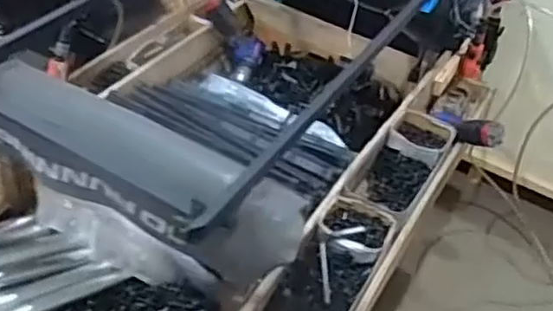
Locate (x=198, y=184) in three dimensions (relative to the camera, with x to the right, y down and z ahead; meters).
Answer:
(-0.118, 0.044, 1.047)

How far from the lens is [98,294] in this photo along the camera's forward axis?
1131 millimetres

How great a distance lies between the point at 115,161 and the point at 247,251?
0.909 feet

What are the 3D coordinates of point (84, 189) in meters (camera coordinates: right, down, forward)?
(-0.298, 0.051, 1.067)

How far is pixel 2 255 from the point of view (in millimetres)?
1129

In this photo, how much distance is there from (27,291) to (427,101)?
0.96 meters

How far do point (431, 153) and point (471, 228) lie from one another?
2.795 feet

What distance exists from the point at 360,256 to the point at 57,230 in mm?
519

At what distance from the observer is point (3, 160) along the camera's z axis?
1205 mm

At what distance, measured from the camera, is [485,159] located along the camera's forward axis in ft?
7.25

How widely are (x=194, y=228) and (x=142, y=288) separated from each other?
37.2cm

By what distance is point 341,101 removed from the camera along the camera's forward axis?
157.7 centimetres

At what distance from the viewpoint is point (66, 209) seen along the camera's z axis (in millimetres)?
1196

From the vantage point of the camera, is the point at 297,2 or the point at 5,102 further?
the point at 297,2

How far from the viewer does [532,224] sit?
204.1cm

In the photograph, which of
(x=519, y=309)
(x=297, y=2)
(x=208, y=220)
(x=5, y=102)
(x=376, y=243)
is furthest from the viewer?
(x=519, y=309)

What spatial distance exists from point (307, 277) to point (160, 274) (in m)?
0.24

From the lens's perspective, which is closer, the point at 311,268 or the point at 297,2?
the point at 311,268

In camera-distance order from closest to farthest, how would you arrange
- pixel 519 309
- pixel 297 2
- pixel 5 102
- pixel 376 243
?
pixel 5 102, pixel 376 243, pixel 297 2, pixel 519 309

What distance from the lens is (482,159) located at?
222.5cm

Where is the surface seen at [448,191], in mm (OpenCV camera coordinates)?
(552, 115, 2192)

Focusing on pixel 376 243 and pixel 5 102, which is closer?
pixel 5 102

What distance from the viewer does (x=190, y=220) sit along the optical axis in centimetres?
82.2
